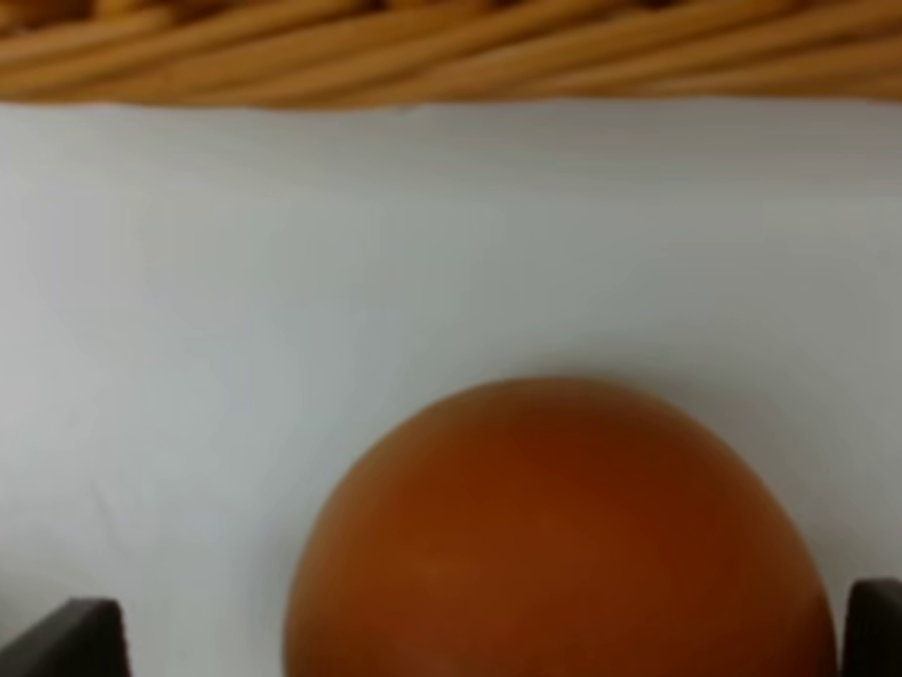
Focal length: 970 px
how far left or right do the fingers have to go to be in line with the tan basket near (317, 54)
(in meters) left 0.019 m
Could you estimate how far the tan basket is from the camera in meters? 0.106 m
Robot, how far up or down in your own frame do you need to shift to line up with the tan basket in meters? up 0.067 m
